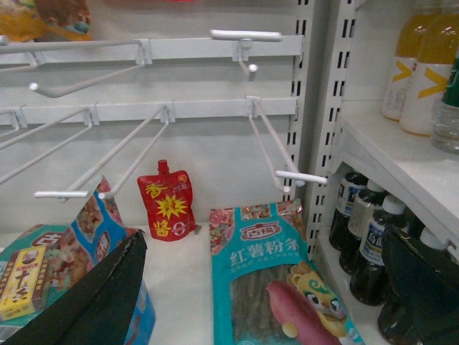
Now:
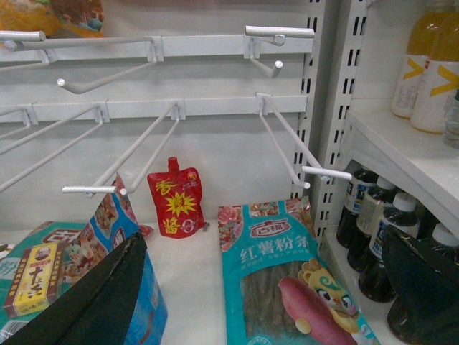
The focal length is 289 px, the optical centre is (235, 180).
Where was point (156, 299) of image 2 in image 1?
[143, 303]
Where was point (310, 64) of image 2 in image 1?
[300, 66]
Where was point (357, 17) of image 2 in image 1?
[346, 19]
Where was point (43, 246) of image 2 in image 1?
[31, 249]
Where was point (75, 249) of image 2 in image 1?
[54, 254]
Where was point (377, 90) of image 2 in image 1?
[368, 93]
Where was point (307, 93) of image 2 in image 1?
[297, 96]
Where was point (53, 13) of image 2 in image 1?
[39, 16]
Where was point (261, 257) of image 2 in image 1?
[251, 260]
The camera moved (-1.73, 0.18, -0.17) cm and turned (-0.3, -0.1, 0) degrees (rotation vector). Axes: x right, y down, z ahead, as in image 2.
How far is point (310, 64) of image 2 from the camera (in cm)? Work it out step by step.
Match in image 1: (300, 66)
Lens distortion: small
Without the rotation = (300, 66) rotated by (0.3, 0.1, 0) degrees = (301, 64)
Disparity in x = 301 − 310 = -9 px, too small to triangulate
Depth ≈ 51.1 cm
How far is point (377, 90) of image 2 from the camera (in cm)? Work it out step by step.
Match in image 1: (368, 93)
Lens distortion: small
Without the rotation = (368, 93) rotated by (0.3, 0.1, 0) degrees = (369, 91)
Disparity in x = 369 − 377 = -8 px, too small to triangulate
Depth ≈ 52.7 cm
